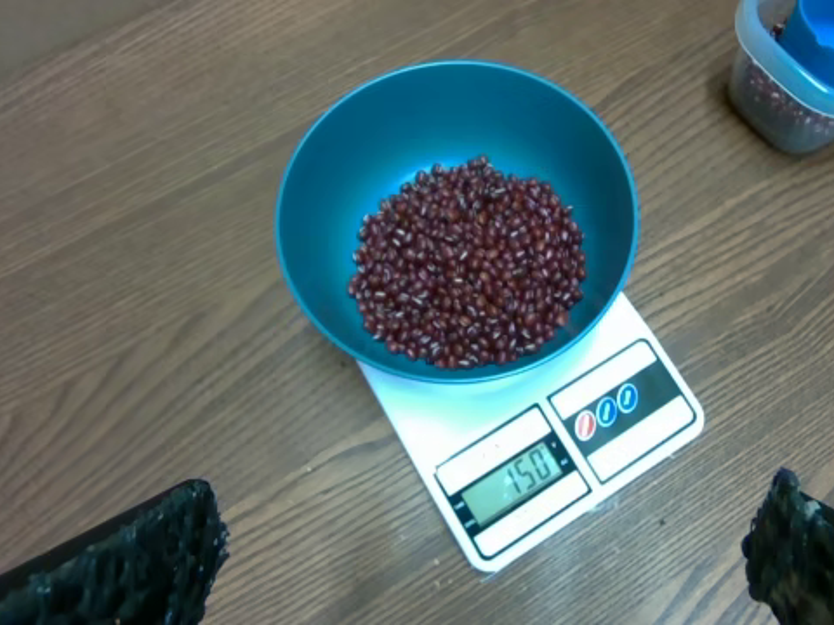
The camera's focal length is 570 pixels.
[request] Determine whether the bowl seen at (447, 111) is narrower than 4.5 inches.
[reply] no
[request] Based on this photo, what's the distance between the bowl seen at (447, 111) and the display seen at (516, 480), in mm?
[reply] 206 millimetres
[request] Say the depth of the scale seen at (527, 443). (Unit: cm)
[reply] 31.0 centimetres
